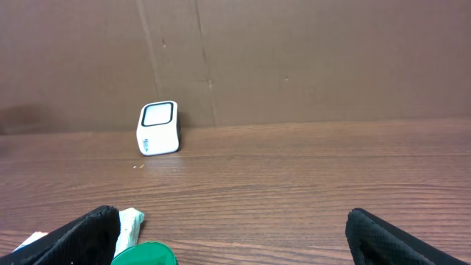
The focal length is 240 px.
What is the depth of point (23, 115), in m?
0.776
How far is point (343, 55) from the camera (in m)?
0.531
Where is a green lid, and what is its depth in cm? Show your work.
Position in the image: (151, 253)
Endpoints: (120, 253), (173, 253)
Span in pixels = 173 - 120 = 53 px
Physical span: about 4.8 cm
Distance from the camera = focal length * physical span / span in pixels = 240 * 4.8 / 53 = 21.7 cm
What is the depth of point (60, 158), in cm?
58.5
